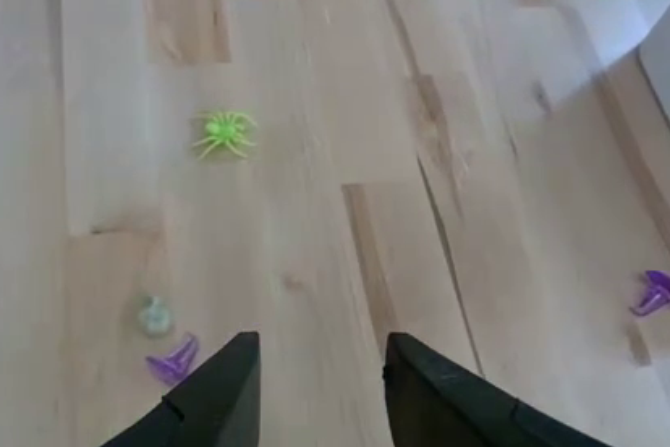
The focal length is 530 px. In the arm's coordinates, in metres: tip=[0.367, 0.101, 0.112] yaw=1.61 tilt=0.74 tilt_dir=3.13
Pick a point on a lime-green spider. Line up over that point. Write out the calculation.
Lime-green spider: at (228, 123)
Going straight down, the gripper lands at: (296, 425)
Error right in the image ≈ -0.034 m
Error up in the image ≈ 0.146 m
Image right, in the arm's axes = (cos(yaw), sin(yaw)) = (cos(1.61), sin(1.61)) = (-0.039, 0.999)
Image up, in the arm's axes = (-sin(yaw), cos(yaw)) = (-0.999, -0.039)
Move = error right × image right + error up × image up = -0.034 × (-0.039, 0.999) + 0.146 × (-0.999, -0.039) = (-0.145, -0.040) m
New position = tip + move = (0.367, 0.101) + (-0.145, -0.040) = (0.222, 0.061) m
Length of the move = √((-0.145)² + (-0.040)²) = 0.150 m
Lined up before the move (within 0.02 m)? 0.150 ≥ 0.02, so no
